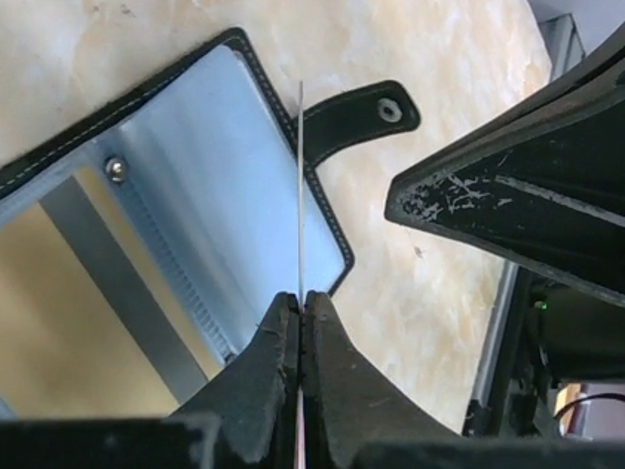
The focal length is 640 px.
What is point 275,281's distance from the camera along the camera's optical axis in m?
0.22

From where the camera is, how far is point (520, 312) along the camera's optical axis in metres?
0.39

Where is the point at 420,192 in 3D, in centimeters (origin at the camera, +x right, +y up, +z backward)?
(3.3, 1.3, -19.9)

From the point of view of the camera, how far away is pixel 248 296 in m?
0.21

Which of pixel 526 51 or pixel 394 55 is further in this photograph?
pixel 526 51

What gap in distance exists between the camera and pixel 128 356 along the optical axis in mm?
166

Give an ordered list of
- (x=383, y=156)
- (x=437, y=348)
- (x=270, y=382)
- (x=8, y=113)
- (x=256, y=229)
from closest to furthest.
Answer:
(x=270, y=382) < (x=8, y=113) < (x=256, y=229) < (x=383, y=156) < (x=437, y=348)

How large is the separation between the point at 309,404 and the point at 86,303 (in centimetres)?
9.2

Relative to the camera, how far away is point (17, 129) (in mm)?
160

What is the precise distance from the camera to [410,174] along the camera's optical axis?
199 mm

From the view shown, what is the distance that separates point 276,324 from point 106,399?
6.5 centimetres

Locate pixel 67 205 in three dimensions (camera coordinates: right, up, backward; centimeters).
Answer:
(-6.1, 0.7, -15.8)

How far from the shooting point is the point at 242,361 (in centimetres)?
10.0

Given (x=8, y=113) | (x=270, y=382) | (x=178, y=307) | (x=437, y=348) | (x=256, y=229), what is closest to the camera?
(x=270, y=382)

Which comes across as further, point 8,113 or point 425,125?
point 425,125

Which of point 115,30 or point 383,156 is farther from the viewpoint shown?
point 383,156

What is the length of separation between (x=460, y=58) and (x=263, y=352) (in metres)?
0.32

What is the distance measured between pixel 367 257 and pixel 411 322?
0.05m

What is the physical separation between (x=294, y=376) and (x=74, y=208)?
0.09m

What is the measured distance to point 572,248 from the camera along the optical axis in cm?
19.3

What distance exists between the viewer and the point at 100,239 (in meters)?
0.16

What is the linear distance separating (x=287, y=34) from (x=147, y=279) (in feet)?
0.41

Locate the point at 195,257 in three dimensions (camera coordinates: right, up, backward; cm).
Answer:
(-3.5, -0.7, -18.9)
